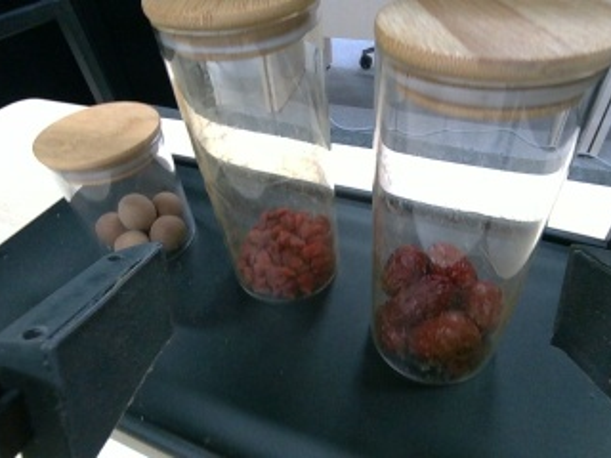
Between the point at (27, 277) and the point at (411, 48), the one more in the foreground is the point at (411, 48).
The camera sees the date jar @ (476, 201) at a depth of thirteen centimetres.
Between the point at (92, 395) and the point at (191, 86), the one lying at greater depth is the point at (191, 86).
